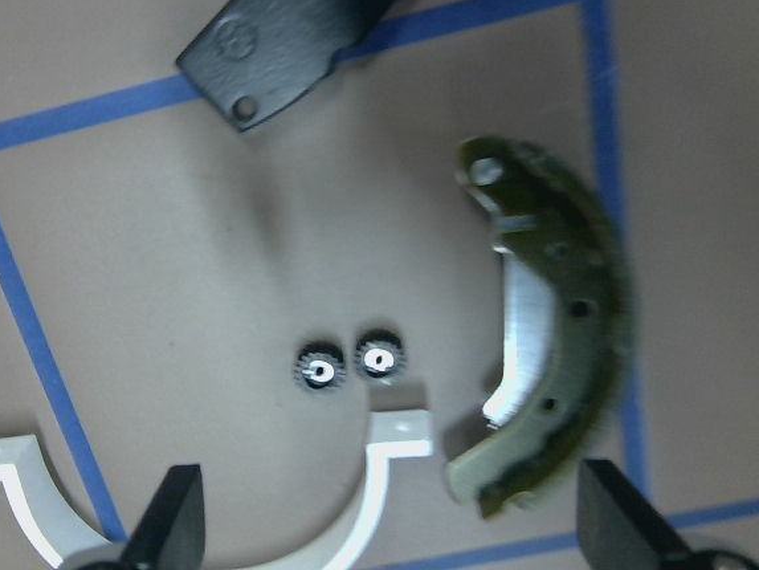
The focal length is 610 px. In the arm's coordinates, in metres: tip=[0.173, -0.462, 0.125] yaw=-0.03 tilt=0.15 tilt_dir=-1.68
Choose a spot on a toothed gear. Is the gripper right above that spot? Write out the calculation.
Toothed gear: at (318, 367)
Going straight down, the gripper lands at: (372, 333)
Error right in the picture ≈ -0.023 m
Error up in the picture ≈ -0.016 m
Picture right, in the arm's axes = (cos(yaw), sin(yaw)) = (cos(-0.03), sin(-0.03)) = (1.000, -0.030)
Picture up, in the arm's axes = (-sin(yaw), cos(yaw)) = (0.030, 1.000)
Move = error right × picture right + error up × picture up = -0.023 × (1.000, -0.030) + (-0.016) × (0.030, 1.000) = (-0.023, -0.015) m
Target = tip + move = (0.173, -0.462) + (-0.023, -0.015) = (0.150, -0.477) m
Length of the move = √((-0.023)² + (-0.015)²) = 0.027 m
Lined up (within 0.02 m)? 0.027 ≥ 0.02, so no
